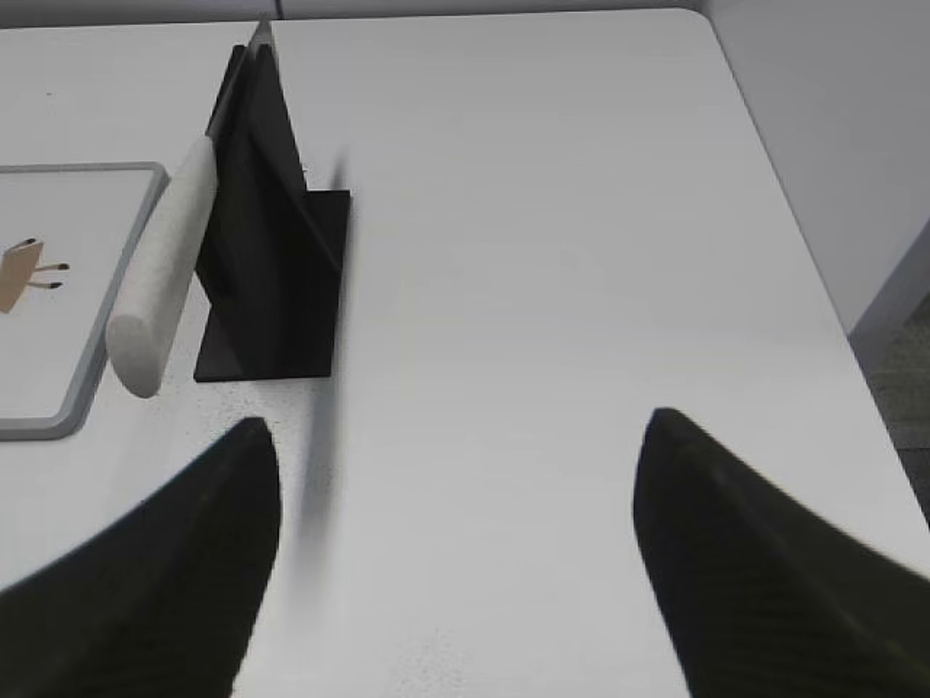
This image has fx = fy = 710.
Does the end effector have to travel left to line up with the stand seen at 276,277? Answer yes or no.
yes
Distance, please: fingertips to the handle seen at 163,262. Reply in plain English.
Close to 194 millimetres.
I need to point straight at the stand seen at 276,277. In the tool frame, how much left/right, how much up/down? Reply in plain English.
You'd move 100 millimetres to the left and 72 millimetres down.
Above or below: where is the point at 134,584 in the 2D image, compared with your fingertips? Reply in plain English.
The point at 134,584 appears below the fingertips in the 2D image.
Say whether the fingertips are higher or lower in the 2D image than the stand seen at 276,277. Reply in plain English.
In the 2D image, the fingertips appear lower than the stand seen at 276,277.
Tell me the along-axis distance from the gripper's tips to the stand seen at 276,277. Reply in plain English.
Still 286 millimetres.
